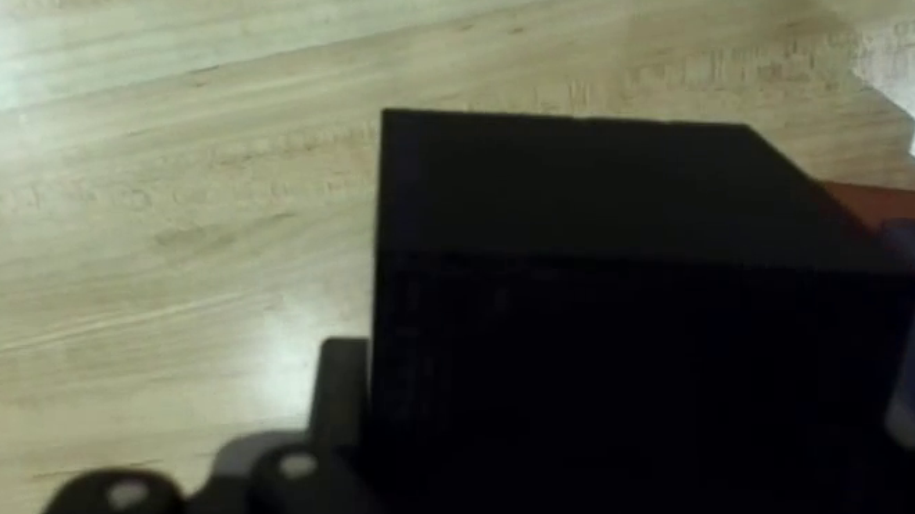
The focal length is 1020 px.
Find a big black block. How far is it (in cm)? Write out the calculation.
Location: (646, 305)
Edges: (374, 354), (891, 386)
Span in the image = sqrt((891 - 374)^2 + (386 - 354)^2) = 518 px
True span ≈ 6.4 cm
Distance from the camera = focal length * true span / span in the image = 1020 * 6.4 / 518 = 12.6 cm
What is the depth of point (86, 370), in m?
0.38
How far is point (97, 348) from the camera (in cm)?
37.6
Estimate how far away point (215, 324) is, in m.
0.37
